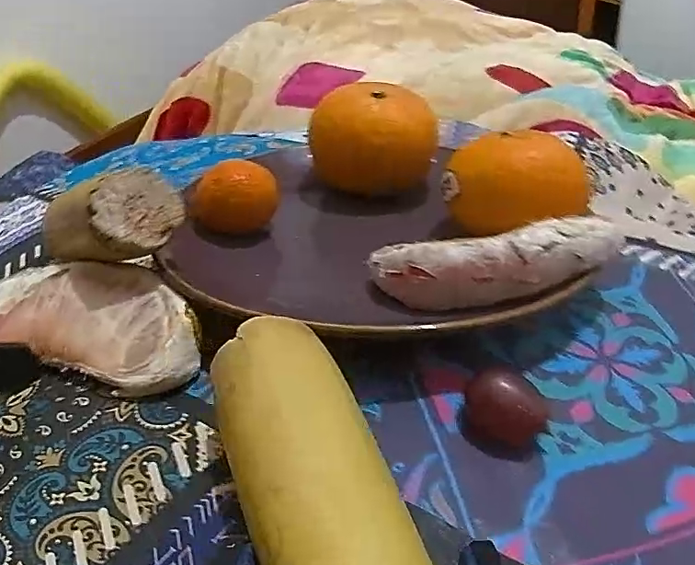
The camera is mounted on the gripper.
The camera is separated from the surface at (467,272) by 18 cm.
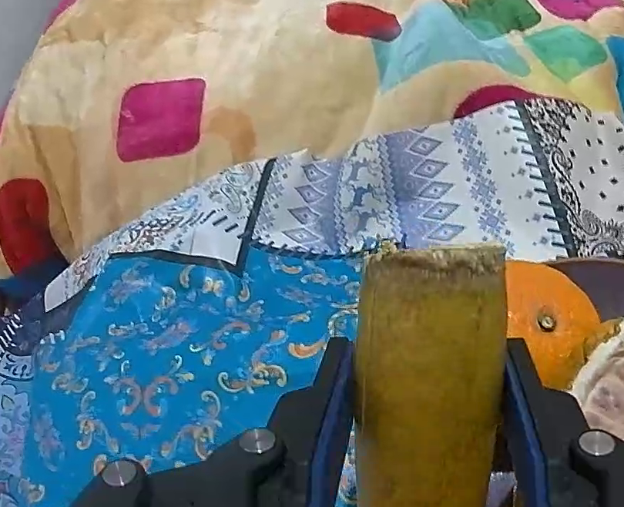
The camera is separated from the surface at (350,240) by 35 cm.
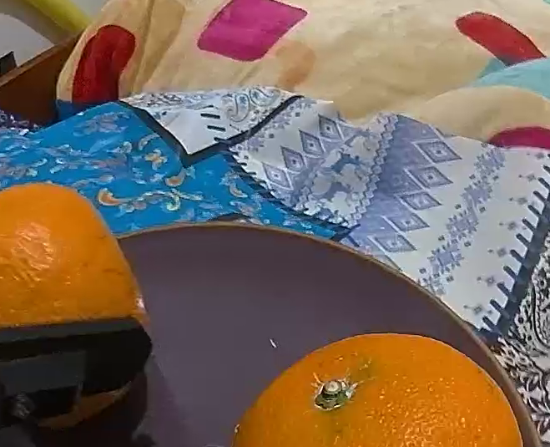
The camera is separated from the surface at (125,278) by 13 cm.
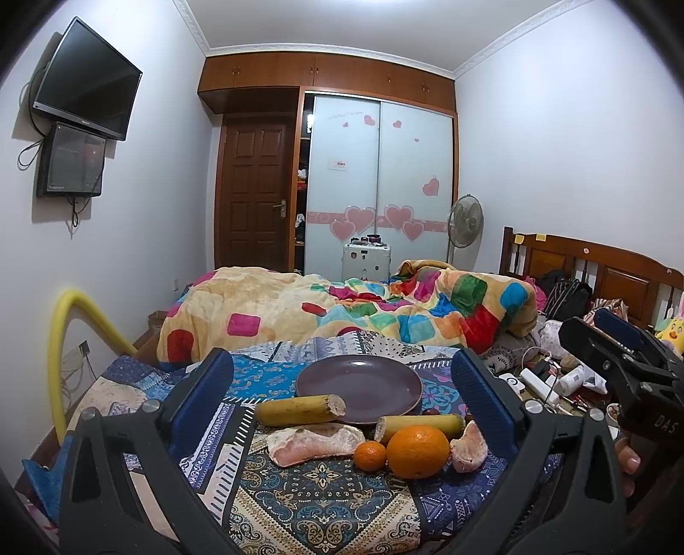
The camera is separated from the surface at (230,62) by 171 cm.
